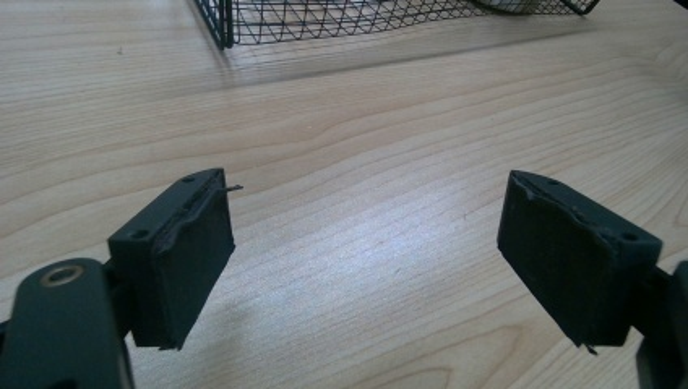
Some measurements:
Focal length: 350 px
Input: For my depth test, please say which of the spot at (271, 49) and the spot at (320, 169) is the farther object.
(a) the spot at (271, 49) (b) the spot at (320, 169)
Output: a
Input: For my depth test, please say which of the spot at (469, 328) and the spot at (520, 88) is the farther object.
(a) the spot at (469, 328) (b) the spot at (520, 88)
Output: b
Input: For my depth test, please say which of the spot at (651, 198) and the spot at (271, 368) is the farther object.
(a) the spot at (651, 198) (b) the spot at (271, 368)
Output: a
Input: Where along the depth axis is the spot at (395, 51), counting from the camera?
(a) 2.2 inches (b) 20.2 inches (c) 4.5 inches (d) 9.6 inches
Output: d
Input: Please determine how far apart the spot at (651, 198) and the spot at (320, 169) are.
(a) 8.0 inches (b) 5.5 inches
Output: a
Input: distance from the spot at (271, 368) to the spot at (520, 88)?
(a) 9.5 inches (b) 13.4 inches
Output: a
